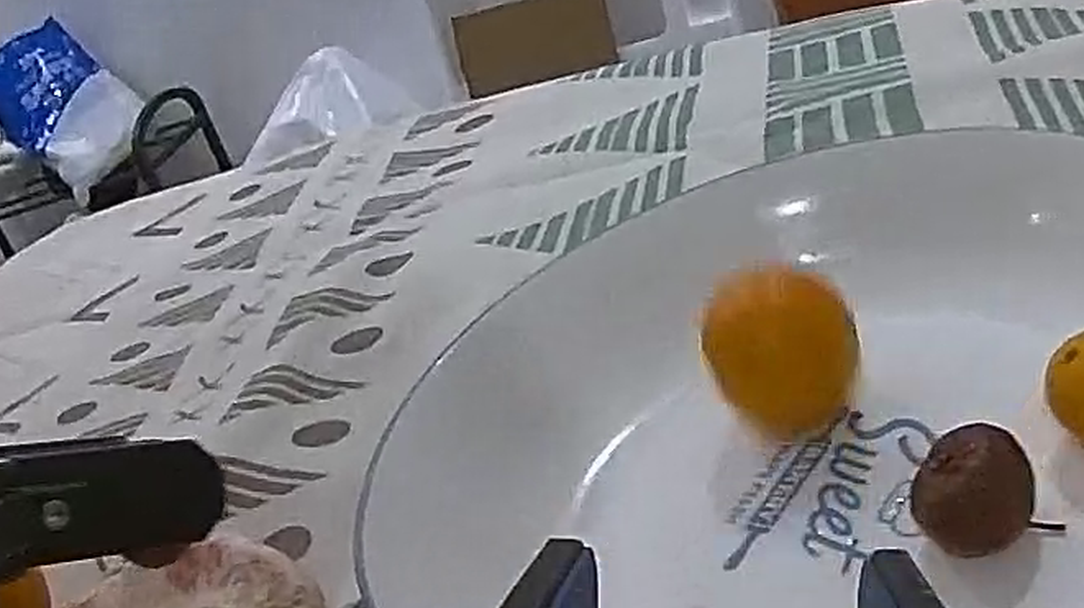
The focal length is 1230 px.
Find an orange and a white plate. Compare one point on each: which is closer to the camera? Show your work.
Orange: pixel (783, 346), depth ~ 27.2 cm
White plate: pixel (573, 413), depth ~ 30.0 cm
Compare the depths: 27.2 < 30.0
Closer: orange
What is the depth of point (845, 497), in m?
0.26
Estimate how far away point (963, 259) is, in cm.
30.4
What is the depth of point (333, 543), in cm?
30.2
